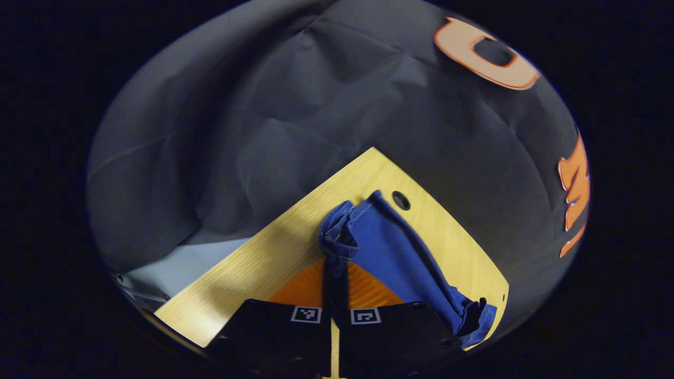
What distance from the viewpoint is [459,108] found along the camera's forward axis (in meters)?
0.169

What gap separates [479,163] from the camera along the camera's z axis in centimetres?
19.7
